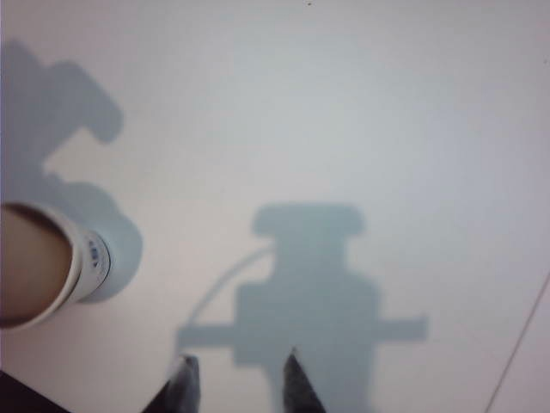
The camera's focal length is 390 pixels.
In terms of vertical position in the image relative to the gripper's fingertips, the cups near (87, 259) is further up.
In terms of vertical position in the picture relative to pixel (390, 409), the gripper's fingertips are further up.
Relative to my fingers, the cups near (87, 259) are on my left.
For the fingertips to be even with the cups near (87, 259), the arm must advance 12.7 cm.
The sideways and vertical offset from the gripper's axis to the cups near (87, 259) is 11.4 cm left and 7.5 cm down.
